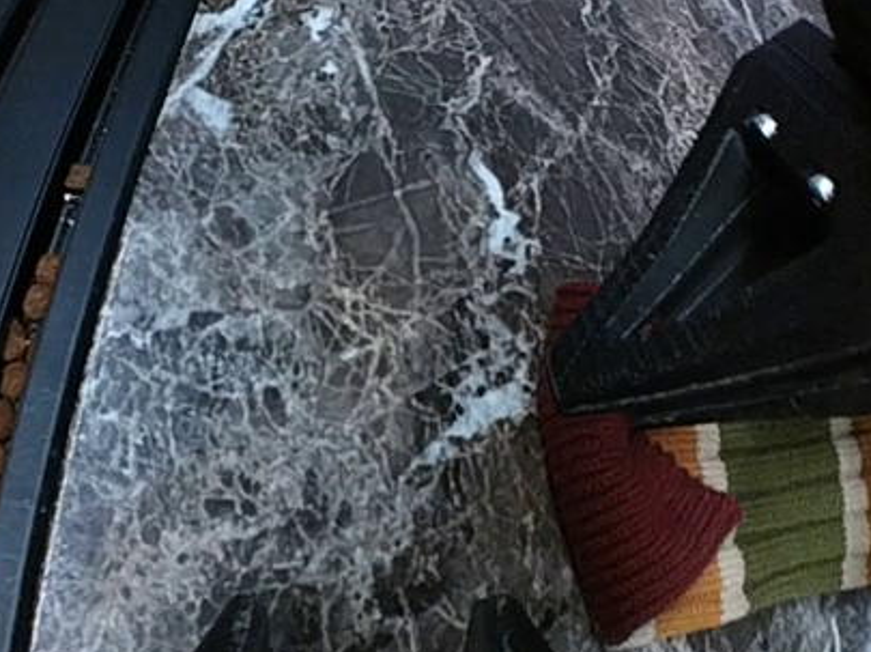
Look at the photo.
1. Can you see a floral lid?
No
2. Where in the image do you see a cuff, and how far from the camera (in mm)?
column 631, row 521, 126 mm
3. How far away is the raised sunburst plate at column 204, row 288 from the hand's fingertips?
This image doesn't seem to have a raised sunburst plate in it.
